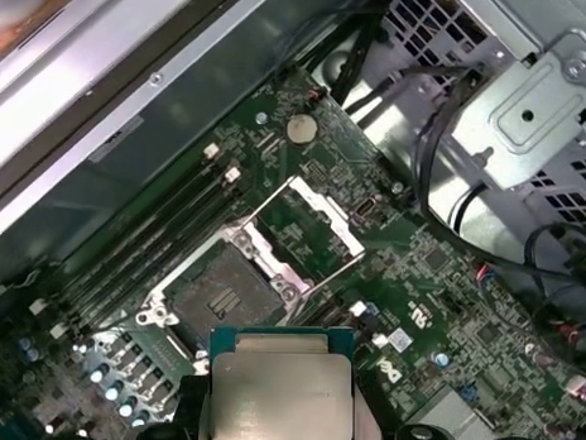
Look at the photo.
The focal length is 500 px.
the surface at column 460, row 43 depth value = 29.2 cm
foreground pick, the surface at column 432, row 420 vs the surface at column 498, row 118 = The surface at column 498, row 118
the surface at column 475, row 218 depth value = 35.5 cm
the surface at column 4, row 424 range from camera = 31.0 cm
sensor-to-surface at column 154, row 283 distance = 32.4 cm
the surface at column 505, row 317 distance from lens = 34.1 cm
